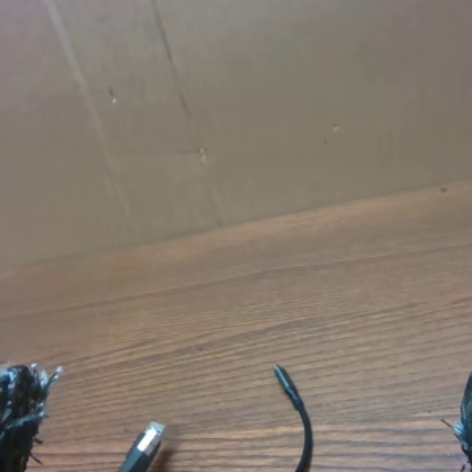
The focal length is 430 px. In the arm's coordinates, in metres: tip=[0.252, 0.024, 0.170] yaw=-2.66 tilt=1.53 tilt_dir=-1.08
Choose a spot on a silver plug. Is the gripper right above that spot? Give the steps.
Silver plug: pixel (146, 446)
Going straight down, the gripper lands: below the picture
Offset right in the picture ≈ -0.122 m
Offset up in the picture ≈ 0.123 m
Picture right, in the arm's axes = (cos(yaw), sin(yaw)) = (cos(-2.66), sin(-2.66)) = (-0.886, -0.463)
Picture up, in the arm's axes = (-sin(yaw), cos(yaw)) = (0.463, -0.886)
Move = offset right * picture right + offset up * picture up = -0.122 * (-0.886, -0.463) + 0.123 * (0.463, -0.886) = (0.165, -0.052) m
New position = tip + move = (0.252, 0.024) + (0.165, -0.052) = (0.417, -0.028) m
Length of the move = sqrt(0.165^2 + (-0.052)^2) = 0.173 m
Lined up (within 0.02 m)? 0.173 >= 0.02, so no
